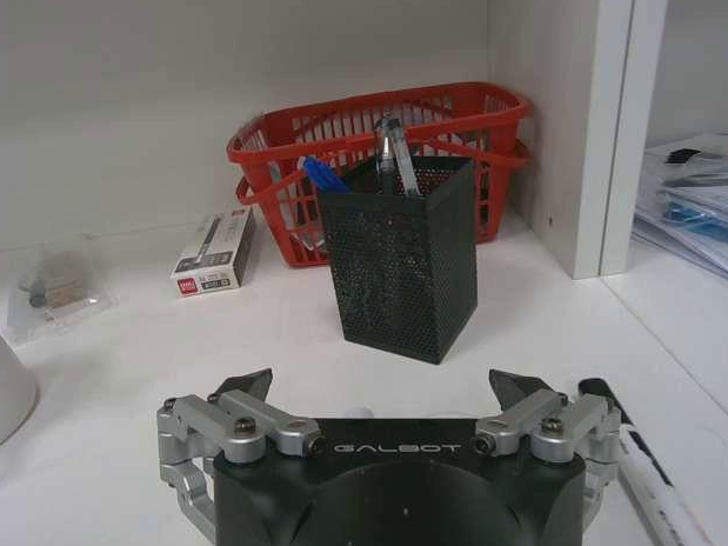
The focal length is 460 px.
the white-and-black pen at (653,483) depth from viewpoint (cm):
18.9
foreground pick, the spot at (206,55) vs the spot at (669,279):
spot at (669,279)
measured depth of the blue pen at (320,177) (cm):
25.8
